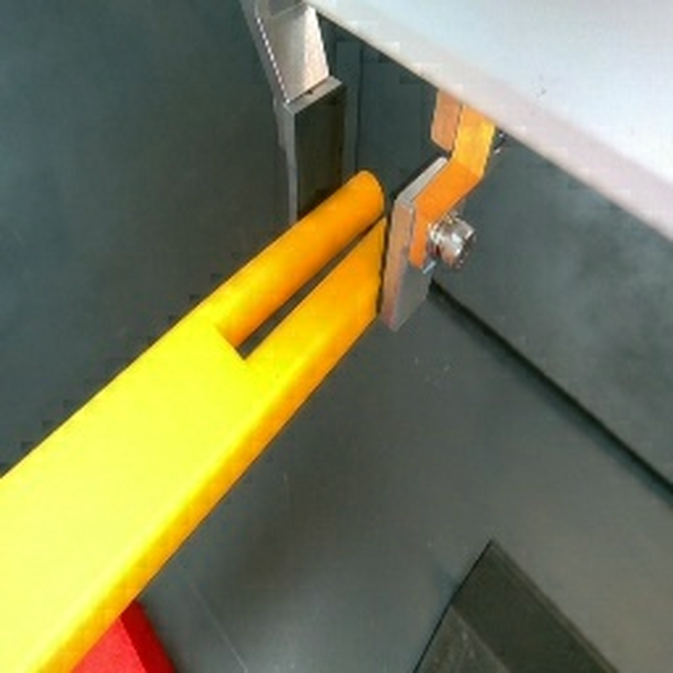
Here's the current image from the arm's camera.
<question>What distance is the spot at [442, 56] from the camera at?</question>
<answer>71 millimeters</answer>
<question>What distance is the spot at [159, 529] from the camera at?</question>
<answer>91 millimeters</answer>
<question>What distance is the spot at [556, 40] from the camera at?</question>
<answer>60 millimeters</answer>
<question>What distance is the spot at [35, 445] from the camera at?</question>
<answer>253 millimeters</answer>
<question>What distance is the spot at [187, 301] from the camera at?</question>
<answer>300 millimeters</answer>
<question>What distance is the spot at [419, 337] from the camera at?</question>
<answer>334 millimeters</answer>
